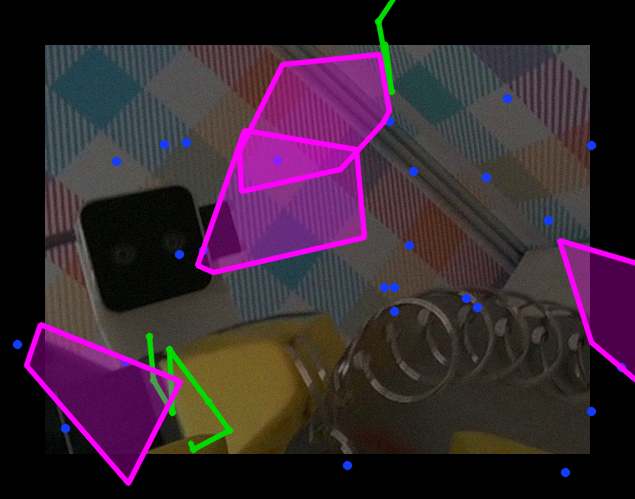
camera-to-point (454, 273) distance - 947 mm.
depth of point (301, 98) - 888 mm.
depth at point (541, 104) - 673 mm.
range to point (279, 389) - 134 mm.
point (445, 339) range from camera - 127 mm.
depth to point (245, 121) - 858 mm.
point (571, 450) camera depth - 123 mm.
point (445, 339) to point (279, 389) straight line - 40 mm.
